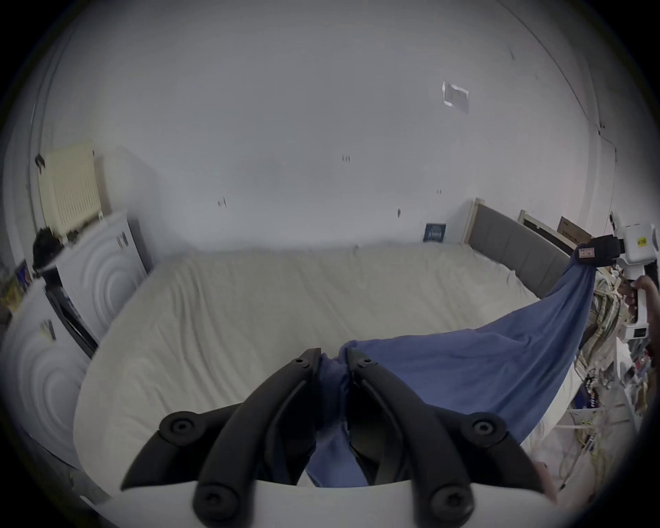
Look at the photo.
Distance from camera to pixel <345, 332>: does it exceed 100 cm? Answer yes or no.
No.
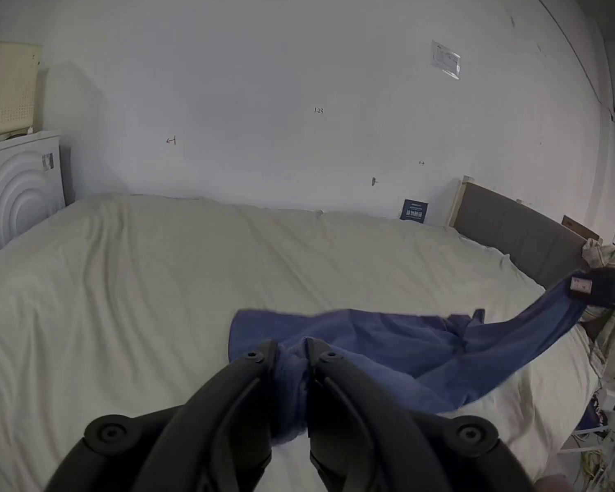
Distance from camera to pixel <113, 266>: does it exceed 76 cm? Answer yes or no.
No.
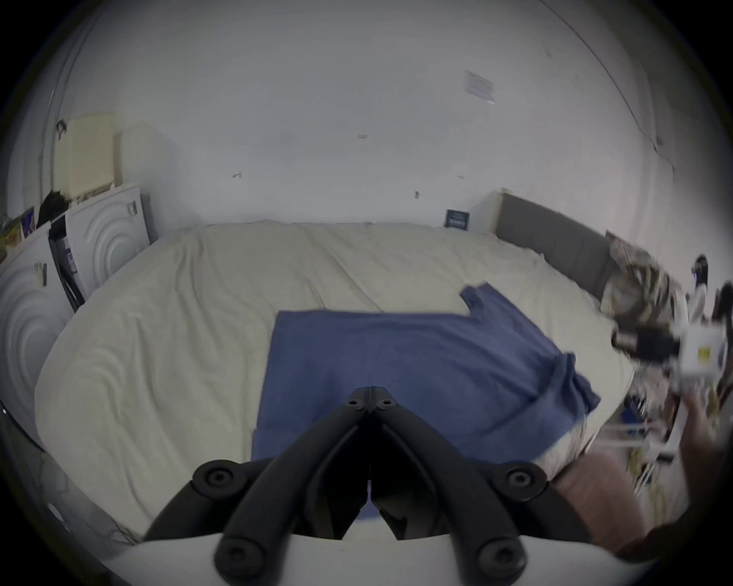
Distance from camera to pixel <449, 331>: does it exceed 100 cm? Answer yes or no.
No.
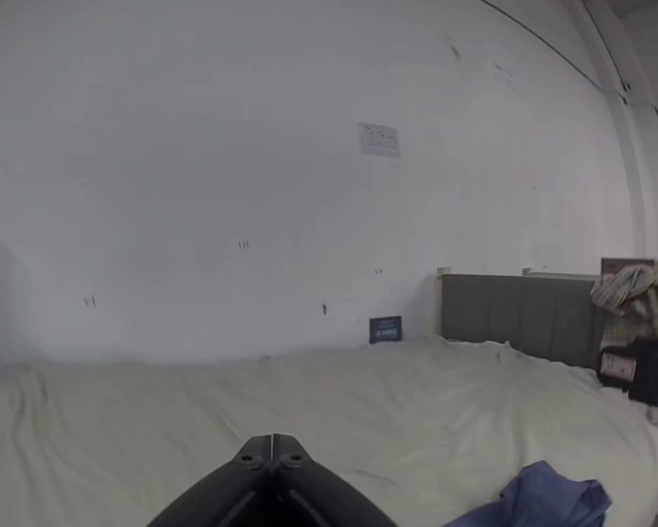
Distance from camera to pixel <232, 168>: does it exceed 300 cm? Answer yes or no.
No.
